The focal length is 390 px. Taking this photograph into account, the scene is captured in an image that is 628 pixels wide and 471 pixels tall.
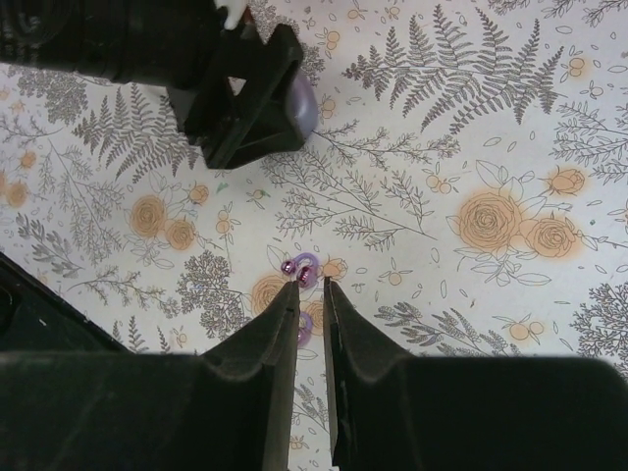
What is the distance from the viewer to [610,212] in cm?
24.9

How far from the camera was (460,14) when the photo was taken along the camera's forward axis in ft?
0.956

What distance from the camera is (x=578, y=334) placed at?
0.247 m

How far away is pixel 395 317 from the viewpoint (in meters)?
0.282

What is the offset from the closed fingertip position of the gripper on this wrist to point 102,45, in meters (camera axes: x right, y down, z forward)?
(-0.098, -0.110, 0.029)

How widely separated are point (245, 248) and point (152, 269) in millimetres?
95

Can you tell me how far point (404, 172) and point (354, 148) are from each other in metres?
0.044

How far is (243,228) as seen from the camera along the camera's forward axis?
1.069 feet

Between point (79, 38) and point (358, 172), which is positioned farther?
point (358, 172)

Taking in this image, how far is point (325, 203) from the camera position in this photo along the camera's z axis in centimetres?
30.7

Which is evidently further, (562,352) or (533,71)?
(533,71)

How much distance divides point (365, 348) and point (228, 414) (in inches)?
1.61

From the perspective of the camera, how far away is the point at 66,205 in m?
0.387

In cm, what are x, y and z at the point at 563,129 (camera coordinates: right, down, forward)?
(17.2, -7.6, 26.2)

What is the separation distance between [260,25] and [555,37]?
23.6 centimetres

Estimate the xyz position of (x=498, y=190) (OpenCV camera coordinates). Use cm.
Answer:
(13.0, -3.5, 27.1)

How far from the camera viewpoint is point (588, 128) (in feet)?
0.847

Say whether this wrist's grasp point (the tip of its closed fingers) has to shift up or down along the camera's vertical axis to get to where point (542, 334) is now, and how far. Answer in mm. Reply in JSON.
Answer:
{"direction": "down", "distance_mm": 43}

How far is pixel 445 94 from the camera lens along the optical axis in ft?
0.946

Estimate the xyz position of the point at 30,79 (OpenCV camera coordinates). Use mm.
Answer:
(-314, -177, 422)

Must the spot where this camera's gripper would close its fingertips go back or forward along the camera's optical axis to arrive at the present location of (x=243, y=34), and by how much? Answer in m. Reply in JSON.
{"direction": "forward", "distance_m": 0.045}

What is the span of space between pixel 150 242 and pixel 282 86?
0.210 metres

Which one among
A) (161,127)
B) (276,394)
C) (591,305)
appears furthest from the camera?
(161,127)

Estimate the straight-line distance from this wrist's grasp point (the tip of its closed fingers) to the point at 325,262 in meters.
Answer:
0.153

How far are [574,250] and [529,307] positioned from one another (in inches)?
1.88

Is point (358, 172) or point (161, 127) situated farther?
point (161, 127)

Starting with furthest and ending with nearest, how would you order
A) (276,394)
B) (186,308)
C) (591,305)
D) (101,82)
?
(101,82)
(186,308)
(591,305)
(276,394)
